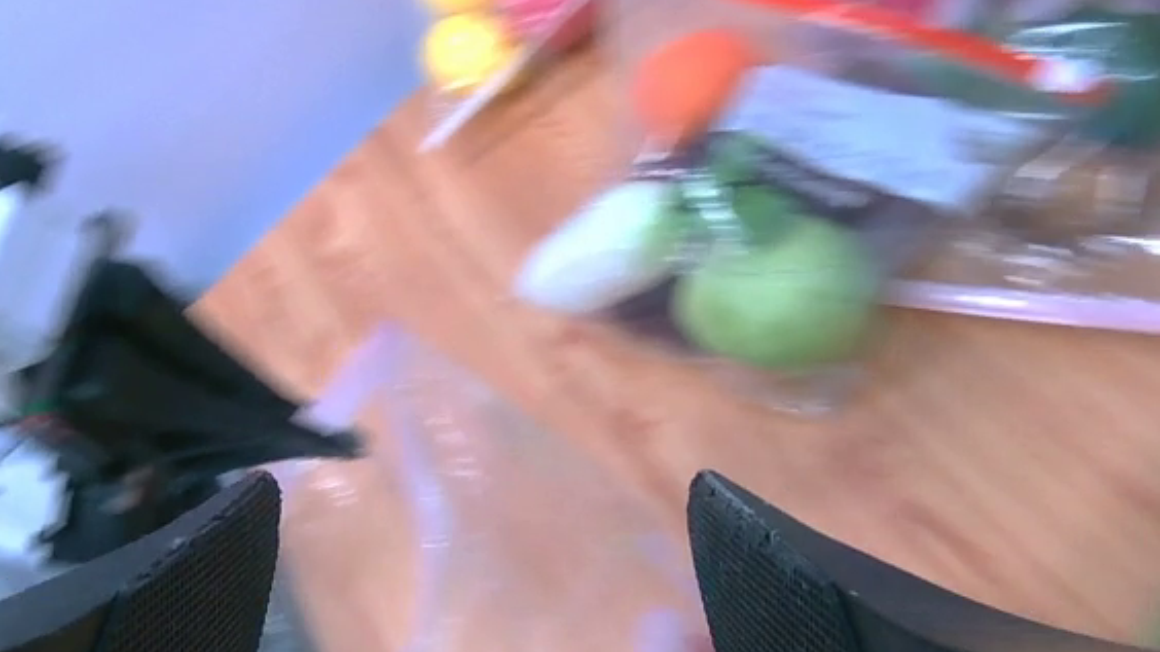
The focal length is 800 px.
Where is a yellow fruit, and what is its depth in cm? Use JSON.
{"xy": [467, 48], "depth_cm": 63.1}
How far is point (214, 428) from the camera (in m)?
0.294
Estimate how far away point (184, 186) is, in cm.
76.0
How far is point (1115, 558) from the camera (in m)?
0.363
